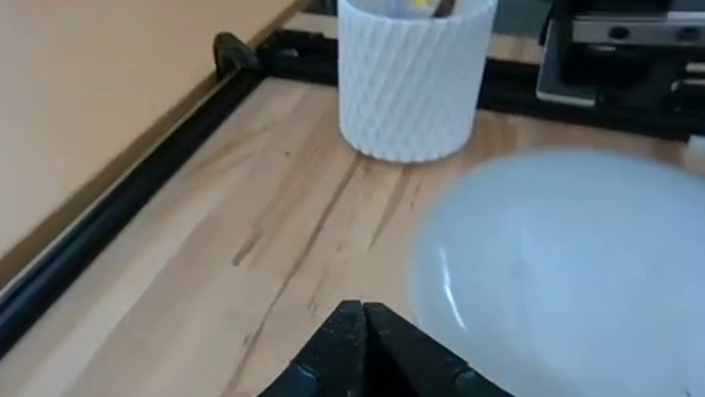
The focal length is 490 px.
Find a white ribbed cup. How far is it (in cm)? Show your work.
Pixel: (415, 66)
Edges: (338, 63), (485, 63)
Size in pixels = 485 - 338 = 147 px
Actual size ~ 11.3 cm
Depth = focal length * actual size / size in pixels = 490 * 11.3 / 147 = 37.7 cm
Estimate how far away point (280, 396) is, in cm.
6.5
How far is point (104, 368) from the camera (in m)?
0.290
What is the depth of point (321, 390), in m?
0.066
